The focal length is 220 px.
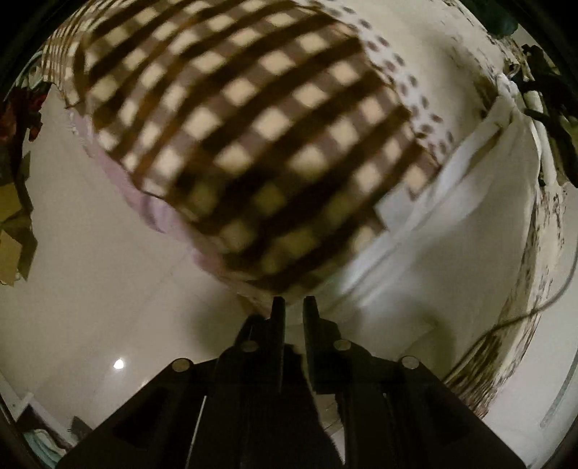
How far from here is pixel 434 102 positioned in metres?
0.137

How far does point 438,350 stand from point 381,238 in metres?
0.162

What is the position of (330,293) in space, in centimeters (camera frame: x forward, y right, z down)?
(16.3, 3.0, 3.7)

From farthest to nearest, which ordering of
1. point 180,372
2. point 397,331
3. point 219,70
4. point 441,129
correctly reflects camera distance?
point 397,331
point 441,129
point 219,70
point 180,372

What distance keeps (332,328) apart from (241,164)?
100 mm

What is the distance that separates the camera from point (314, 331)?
0.294 ft

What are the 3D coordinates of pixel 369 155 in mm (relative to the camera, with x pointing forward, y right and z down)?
(128, 50, -57)

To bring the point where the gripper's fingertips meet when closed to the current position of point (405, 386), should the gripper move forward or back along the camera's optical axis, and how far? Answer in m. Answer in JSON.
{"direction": "back", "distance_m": 0.076}

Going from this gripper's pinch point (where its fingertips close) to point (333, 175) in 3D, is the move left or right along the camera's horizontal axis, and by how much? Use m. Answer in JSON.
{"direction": "right", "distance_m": 0.026}

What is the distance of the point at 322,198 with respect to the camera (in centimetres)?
13.2

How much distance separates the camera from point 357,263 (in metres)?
0.153

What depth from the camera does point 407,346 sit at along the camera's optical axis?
0.604 feet

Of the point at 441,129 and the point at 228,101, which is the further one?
the point at 441,129

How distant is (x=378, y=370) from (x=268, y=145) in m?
0.122

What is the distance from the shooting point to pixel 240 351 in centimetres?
7.5

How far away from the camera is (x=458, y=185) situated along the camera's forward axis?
5.85 inches

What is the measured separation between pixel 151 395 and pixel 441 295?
0.224 m

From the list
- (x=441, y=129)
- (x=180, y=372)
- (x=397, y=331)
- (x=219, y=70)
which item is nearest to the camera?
(x=180, y=372)

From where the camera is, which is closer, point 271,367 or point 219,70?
point 271,367

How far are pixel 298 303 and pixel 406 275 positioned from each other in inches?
3.51

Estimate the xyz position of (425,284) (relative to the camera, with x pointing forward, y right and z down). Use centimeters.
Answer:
(16.3, 11.5, 3.4)

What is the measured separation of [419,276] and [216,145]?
0.177m

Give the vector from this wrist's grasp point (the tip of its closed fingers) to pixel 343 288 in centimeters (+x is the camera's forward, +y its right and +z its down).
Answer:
(3.0, 3.9, -0.2)

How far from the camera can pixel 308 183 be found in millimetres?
127

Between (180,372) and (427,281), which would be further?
(427,281)

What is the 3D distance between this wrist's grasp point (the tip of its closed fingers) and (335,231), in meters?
0.054

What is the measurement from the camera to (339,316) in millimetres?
173
